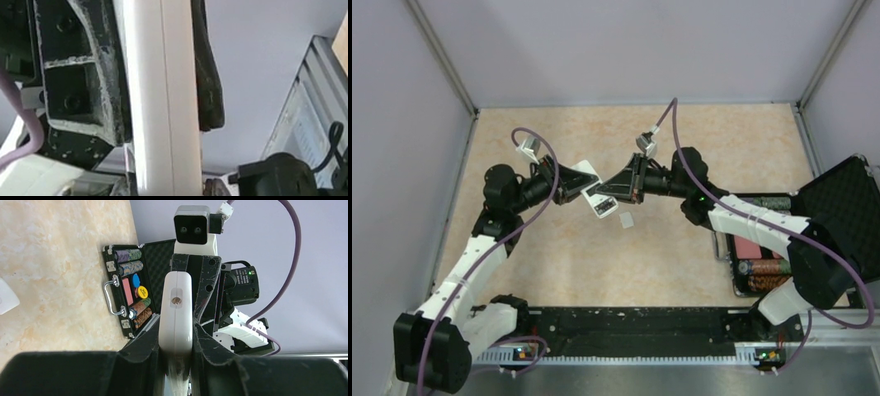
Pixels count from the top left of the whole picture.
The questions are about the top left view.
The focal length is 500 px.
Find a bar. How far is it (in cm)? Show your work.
Position in the image: (157, 45)
Edge pixels: (131, 150), (201, 144)
Span in the image = √((201 - 131)² + (150 - 144)²) = 70 px
Real span ≈ 1.7 cm
Distance from the camera = focal length × real span / span in the image = 500 × 1.7 / 70 = 12.1 cm
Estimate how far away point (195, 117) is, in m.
0.118
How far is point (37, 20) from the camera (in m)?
0.189
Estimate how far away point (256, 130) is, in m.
0.829
